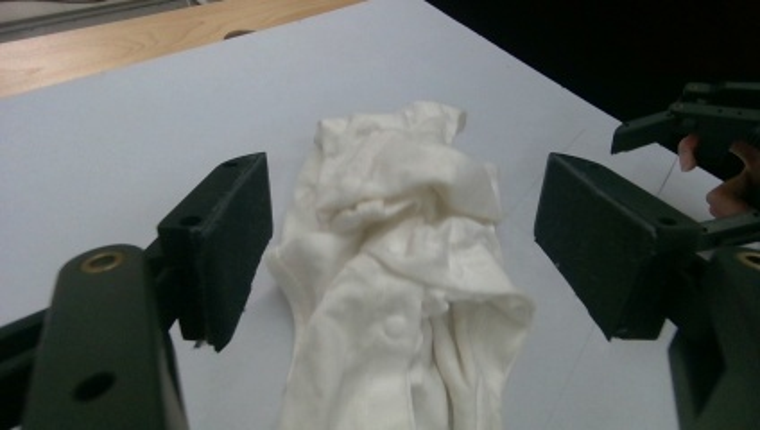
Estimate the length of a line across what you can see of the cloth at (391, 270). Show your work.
Physical size ≈ 11.6 cm
Endpoints: (276, 279), (502, 262)
Apparent size = √((502 − 276)² + (279 − 262)²) = 227 px
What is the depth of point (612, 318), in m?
0.081
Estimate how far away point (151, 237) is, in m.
0.225
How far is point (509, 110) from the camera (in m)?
0.401
